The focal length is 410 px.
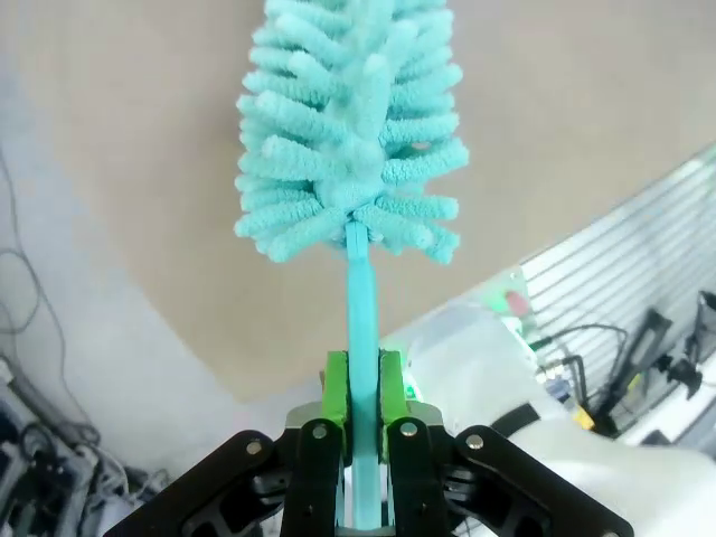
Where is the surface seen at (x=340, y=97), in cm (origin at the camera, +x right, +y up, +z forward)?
(-0.6, 5.5, 11.9)

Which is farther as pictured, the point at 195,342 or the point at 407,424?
the point at 195,342

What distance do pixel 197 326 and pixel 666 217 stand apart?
68.0cm

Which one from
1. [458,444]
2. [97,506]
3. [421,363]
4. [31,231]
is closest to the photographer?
[458,444]

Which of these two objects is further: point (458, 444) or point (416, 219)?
point (416, 219)

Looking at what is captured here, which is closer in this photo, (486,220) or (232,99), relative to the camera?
(232,99)

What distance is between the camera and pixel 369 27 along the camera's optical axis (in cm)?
11.2

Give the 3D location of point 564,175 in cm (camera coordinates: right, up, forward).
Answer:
(17.2, 8.3, 30.3)

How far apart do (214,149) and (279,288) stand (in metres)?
0.112

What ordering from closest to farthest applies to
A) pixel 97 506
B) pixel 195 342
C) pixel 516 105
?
pixel 516 105 < pixel 195 342 < pixel 97 506

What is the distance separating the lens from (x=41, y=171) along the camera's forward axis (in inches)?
33.32

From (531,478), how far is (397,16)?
0.475 feet

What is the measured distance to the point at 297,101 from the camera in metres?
0.119

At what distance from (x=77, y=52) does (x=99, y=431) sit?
62.79 inches

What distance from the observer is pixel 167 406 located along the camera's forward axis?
1.302 metres

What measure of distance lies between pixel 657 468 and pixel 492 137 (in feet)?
0.960

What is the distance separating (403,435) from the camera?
10.0cm

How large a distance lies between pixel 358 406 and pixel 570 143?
11.18 inches

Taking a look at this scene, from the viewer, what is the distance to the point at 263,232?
13.5 cm

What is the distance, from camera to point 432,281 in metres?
0.321

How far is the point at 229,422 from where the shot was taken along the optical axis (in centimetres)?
137.8

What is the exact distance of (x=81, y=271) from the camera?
101.9cm

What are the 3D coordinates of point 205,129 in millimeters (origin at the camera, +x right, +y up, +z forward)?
(-101, 96, 243)
